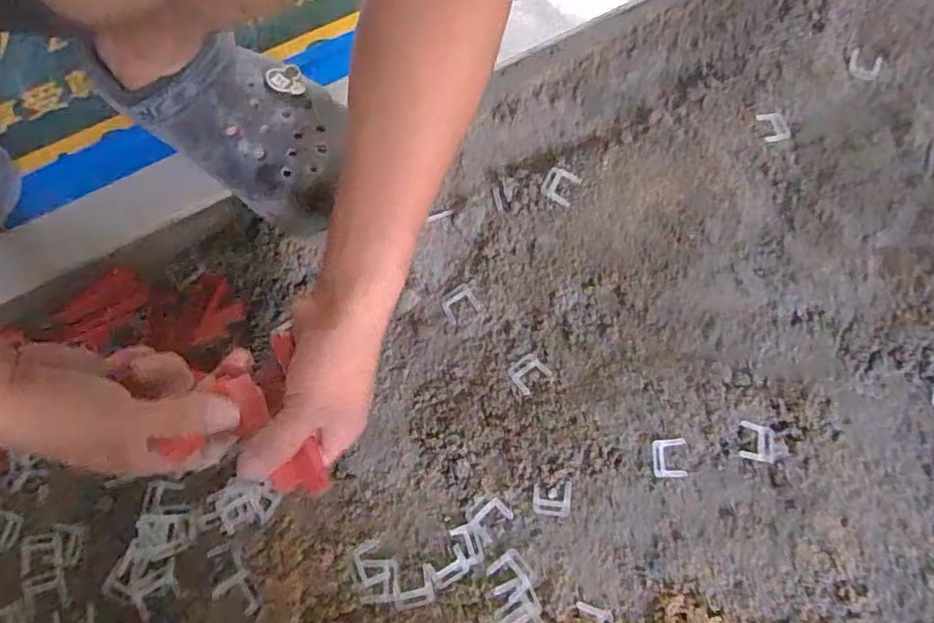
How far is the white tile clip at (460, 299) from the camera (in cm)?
52.4
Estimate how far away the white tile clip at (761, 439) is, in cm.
48.3
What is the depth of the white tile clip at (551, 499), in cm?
47.1
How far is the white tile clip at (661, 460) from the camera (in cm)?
47.7
